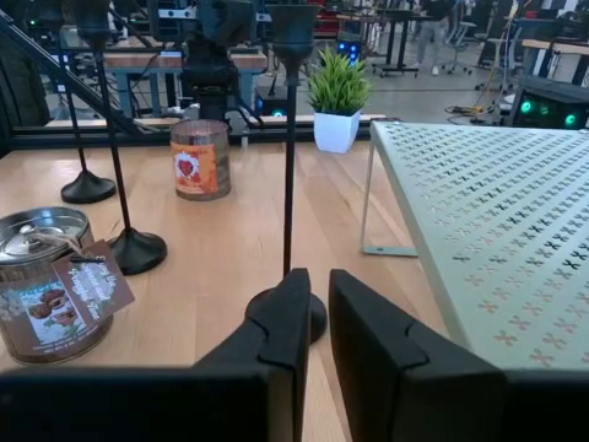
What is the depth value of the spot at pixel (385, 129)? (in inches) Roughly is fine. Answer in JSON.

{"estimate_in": 14}

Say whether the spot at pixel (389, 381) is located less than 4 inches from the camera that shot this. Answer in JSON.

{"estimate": true}

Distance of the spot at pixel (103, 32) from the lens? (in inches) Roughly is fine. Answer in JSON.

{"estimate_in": 12}

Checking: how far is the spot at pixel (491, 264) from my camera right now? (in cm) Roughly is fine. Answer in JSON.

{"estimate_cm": 17}

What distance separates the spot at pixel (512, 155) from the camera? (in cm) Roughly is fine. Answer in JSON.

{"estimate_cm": 30}

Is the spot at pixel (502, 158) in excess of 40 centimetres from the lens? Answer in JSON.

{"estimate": false}

